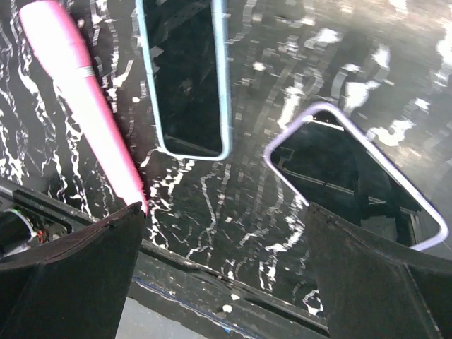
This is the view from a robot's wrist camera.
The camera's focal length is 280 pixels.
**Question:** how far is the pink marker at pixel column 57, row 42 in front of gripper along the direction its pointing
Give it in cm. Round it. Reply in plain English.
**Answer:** Along where the gripper points, the separation between its tips and the pink marker at pixel column 57, row 42 is 17 centimeters.

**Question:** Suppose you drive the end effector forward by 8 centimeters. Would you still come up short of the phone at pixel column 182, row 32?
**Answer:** yes

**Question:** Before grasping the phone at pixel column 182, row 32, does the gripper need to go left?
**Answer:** yes

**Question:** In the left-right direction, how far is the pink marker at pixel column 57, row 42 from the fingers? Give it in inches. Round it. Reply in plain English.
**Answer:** The arm's lateral step to align the jaws with the pink marker at pixel column 57, row 42 is 6 inches to the left.

